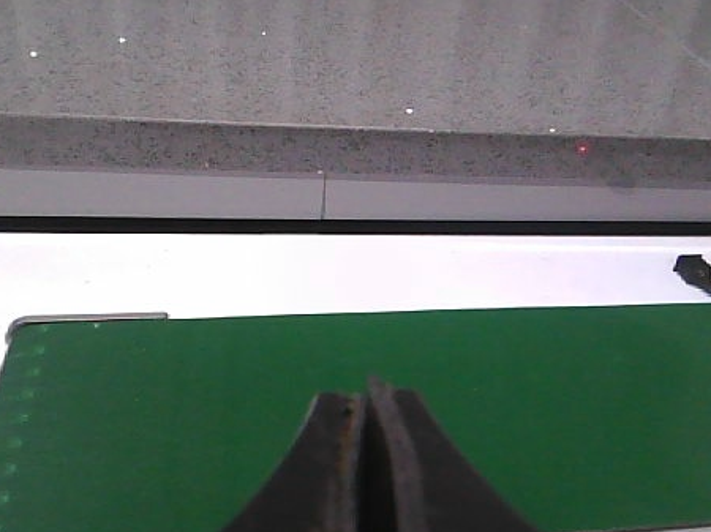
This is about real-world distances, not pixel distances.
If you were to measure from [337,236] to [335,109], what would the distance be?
0.328 ft

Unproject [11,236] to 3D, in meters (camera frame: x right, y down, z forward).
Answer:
(-0.257, -0.022, 0.586)

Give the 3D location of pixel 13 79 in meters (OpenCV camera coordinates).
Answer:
(-0.255, -0.139, 0.585)

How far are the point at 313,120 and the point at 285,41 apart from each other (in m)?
0.17

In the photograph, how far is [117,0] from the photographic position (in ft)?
2.48

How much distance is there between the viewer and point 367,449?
0.11 meters

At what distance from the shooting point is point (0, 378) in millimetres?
374

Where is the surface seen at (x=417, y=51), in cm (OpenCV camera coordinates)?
(5.7, -19.7, 71.2)

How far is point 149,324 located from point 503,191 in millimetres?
326

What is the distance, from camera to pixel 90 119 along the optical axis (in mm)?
544

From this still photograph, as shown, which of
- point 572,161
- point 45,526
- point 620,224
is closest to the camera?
point 45,526

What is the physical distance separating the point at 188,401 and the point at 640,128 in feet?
1.38

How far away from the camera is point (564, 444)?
0.37 meters

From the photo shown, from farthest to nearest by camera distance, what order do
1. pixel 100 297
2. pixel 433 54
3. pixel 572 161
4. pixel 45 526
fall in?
pixel 433 54 > pixel 572 161 > pixel 100 297 > pixel 45 526

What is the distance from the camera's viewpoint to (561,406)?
1.274 ft

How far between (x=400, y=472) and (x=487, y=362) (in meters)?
0.33

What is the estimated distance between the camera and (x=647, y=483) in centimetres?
35.2

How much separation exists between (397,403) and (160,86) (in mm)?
535

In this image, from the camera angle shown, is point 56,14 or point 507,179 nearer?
point 507,179

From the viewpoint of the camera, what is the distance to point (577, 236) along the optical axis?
0.65 metres

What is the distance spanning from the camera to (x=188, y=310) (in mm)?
531

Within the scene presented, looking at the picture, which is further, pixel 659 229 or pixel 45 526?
pixel 659 229

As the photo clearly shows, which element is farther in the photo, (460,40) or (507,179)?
(460,40)
